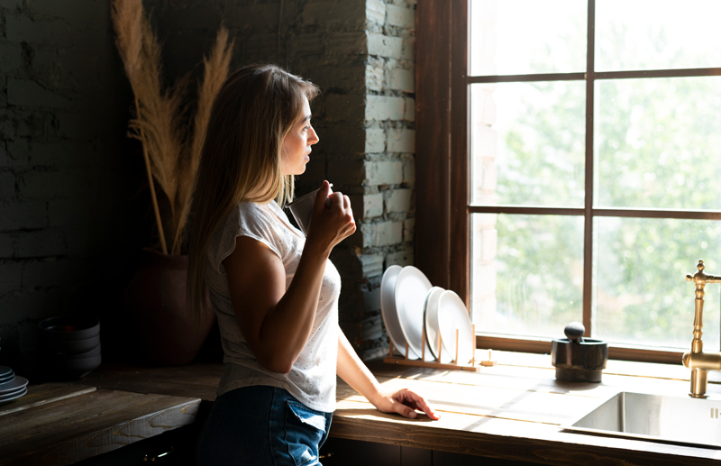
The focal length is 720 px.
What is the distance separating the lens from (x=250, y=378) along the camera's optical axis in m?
1.46

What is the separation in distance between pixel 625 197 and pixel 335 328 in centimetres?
125

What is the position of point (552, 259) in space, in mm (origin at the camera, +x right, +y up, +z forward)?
(659, -90, 2480)

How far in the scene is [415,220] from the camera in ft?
8.69

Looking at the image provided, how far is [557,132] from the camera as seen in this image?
246cm

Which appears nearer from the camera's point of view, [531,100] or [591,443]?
[591,443]

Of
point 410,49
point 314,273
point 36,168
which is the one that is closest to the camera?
point 314,273

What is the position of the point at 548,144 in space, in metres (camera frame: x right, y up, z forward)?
(0.65, 0.30, 2.47)

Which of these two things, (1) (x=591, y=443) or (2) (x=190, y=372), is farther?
(2) (x=190, y=372)

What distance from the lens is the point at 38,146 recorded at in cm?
219

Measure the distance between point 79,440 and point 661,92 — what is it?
77.5 inches

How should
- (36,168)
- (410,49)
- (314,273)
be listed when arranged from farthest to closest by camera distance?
1. (410,49)
2. (36,168)
3. (314,273)

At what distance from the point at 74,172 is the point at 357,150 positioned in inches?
35.8

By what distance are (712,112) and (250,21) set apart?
5.05 feet

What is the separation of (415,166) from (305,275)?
4.44ft

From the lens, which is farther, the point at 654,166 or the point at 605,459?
the point at 654,166

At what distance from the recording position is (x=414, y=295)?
240 cm

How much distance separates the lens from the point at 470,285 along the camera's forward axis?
103 inches

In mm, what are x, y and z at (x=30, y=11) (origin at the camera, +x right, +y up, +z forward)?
(-990, 664, 2160)

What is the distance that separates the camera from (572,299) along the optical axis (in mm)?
2457

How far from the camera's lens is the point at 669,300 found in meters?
2.34

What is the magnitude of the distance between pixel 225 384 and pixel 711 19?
1853 millimetres

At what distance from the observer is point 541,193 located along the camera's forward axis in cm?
250
